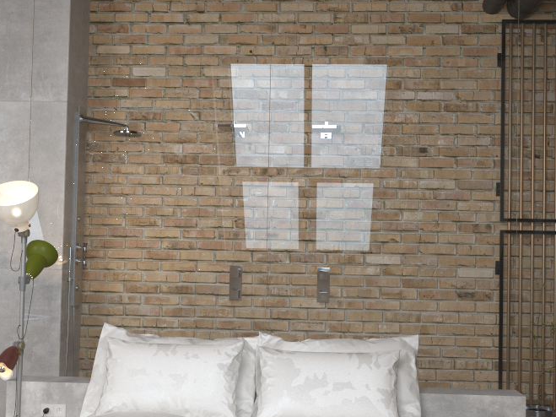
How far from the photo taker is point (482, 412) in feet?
12.9

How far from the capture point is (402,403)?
12.4 ft

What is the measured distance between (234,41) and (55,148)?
4.00 ft

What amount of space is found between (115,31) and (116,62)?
18 centimetres

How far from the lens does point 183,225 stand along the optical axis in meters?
4.32

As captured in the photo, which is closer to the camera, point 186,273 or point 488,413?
point 488,413

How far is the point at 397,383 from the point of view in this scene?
3797 mm

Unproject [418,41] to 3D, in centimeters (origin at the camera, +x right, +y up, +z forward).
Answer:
(80, 95, 432)

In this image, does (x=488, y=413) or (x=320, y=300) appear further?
(x=320, y=300)

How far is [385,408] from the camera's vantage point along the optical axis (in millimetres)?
3560

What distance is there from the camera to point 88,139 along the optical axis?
4.39 m

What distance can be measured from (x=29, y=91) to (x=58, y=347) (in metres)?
1.82

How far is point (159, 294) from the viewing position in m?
4.30

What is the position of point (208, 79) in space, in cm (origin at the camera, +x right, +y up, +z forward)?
(-40, 75, 438)

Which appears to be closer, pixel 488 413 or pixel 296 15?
pixel 488 413

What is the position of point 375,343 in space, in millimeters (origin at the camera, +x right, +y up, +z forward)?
(516, -715, 3925)

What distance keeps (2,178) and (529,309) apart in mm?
3693

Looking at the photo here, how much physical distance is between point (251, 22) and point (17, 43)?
177 centimetres

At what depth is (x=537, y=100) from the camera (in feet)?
17.1

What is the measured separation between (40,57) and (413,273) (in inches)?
99.1

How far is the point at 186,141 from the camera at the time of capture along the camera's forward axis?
4.36 metres
